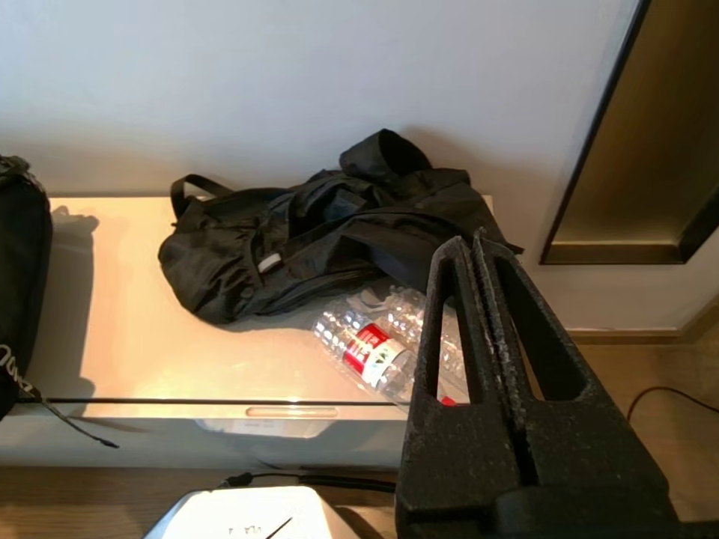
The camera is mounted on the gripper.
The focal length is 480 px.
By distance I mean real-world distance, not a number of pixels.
Q: Please give distance of pixel x=459, y=212 from pixel x=613, y=296. Answer in a sentence.
A: I get 694 mm.
Q: how far pixel x=89, y=58 from the plastic bottle at x=372, y=351
Tell me briefly.
A: Estimated: 495 mm.
Q: Which one is deeper in the image, pixel x=613, y=296 or the plastic bottle at x=372, y=351? Answer in a sentence.
A: Pixel x=613, y=296 is deeper.
Q: I'd like the distance from the camera to pixel x=58, y=78. Answer in a sentence.
A: It's 647 mm away.
